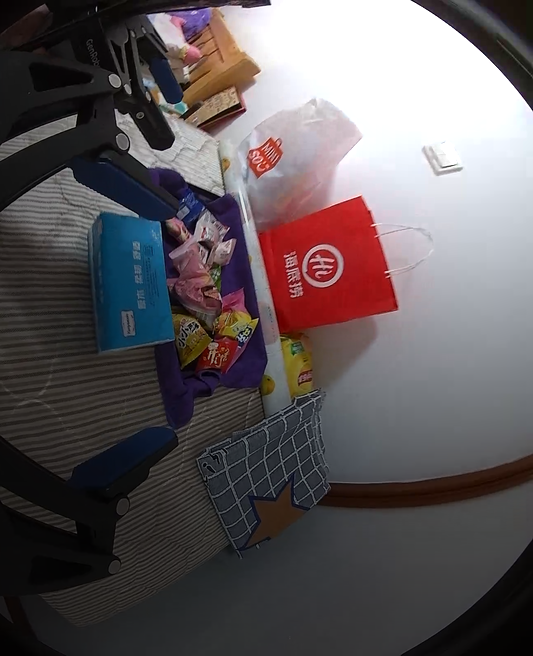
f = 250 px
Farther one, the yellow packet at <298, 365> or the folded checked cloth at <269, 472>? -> the yellow packet
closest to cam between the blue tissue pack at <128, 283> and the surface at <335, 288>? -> the blue tissue pack at <128, 283>
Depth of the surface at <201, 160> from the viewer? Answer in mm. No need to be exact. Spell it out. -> four hundred seventy-one millimetres
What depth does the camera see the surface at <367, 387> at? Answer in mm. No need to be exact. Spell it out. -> five hundred forty-one millimetres
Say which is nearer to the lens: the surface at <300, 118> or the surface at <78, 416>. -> the surface at <78, 416>
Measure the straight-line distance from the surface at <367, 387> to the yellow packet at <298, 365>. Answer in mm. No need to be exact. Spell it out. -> one hundred eighty-four millimetres
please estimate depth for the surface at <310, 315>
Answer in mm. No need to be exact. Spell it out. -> four hundred seventy-eight millimetres
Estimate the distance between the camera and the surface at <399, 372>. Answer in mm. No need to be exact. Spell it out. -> four hundred ninety-seven millimetres
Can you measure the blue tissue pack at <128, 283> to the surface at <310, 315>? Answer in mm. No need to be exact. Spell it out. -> three hundred forty-two millimetres
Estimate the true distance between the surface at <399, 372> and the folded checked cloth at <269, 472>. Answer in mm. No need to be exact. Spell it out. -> three hundred fifty-nine millimetres
